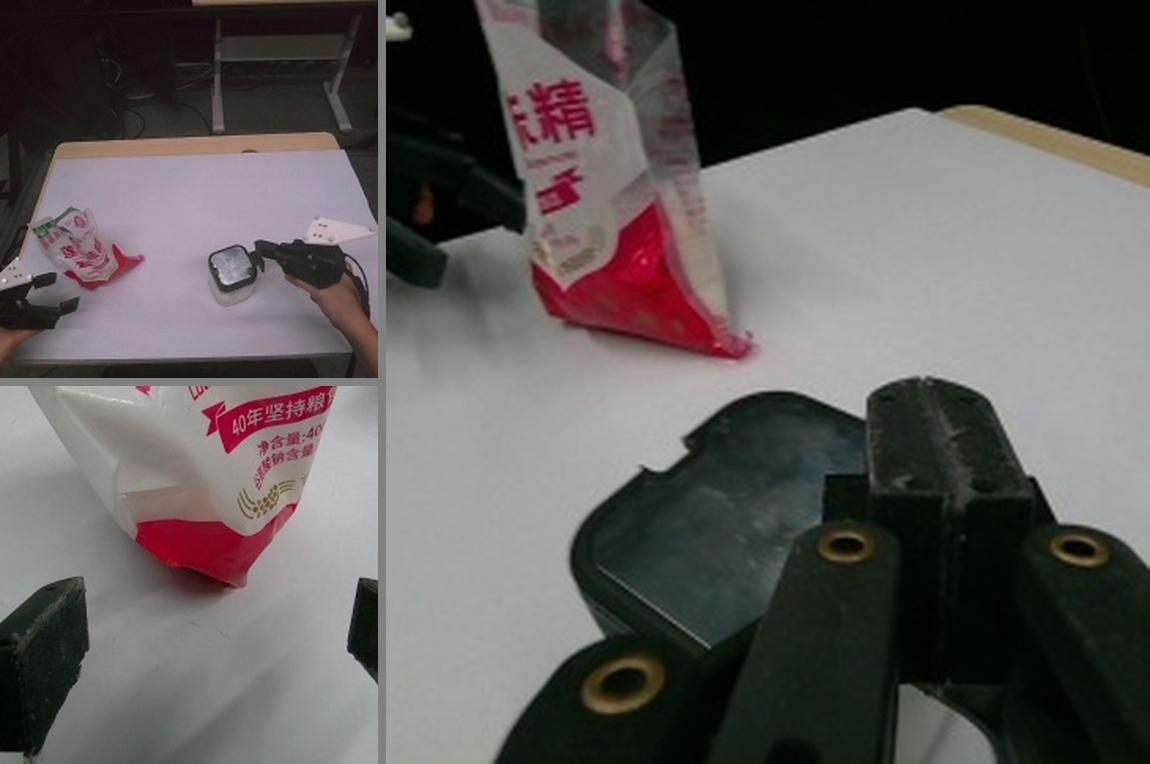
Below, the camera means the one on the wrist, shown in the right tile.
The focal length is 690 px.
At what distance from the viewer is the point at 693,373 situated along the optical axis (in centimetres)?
34.9

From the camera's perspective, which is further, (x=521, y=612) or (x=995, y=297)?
(x=995, y=297)

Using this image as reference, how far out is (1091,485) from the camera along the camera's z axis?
25.4cm

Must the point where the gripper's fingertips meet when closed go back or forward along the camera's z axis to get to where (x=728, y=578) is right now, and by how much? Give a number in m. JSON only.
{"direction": "forward", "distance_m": 0.037}

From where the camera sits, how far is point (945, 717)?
0.195 meters

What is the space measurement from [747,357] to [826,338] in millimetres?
42

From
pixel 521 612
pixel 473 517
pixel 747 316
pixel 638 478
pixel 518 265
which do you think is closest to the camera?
pixel 638 478

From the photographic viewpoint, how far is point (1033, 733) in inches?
2.57

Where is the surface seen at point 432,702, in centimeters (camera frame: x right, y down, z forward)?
(-10.5, 10.1, 23.2)

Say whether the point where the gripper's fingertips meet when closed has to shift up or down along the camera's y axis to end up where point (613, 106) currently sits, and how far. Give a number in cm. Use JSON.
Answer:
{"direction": "up", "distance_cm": 13.1}

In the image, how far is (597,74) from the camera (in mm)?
318

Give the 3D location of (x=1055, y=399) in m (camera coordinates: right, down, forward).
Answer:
(0.129, 0.008, 0.296)

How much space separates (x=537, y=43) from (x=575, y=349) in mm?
149

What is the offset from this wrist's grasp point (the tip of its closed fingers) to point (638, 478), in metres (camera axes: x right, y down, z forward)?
(-0.054, 0.017, 0.065)

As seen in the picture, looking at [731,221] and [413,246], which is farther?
[731,221]

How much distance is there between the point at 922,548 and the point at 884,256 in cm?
36.0

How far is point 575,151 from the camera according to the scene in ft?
1.074

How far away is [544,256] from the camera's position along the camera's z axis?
366 mm

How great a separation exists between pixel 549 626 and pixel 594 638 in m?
0.018

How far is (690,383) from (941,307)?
139 millimetres

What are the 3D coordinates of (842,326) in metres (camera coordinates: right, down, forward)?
(0.041, -0.029, 0.365)

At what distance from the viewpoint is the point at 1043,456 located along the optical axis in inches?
10.62

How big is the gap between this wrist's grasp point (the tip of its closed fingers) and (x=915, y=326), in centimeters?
25.4

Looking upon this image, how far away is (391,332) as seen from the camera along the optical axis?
0.433m

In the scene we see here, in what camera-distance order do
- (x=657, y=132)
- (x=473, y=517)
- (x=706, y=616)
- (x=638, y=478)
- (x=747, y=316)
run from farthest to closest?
1. (x=747, y=316)
2. (x=657, y=132)
3. (x=473, y=517)
4. (x=638, y=478)
5. (x=706, y=616)

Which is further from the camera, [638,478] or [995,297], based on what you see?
[995,297]

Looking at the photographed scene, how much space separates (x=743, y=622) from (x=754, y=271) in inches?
12.27
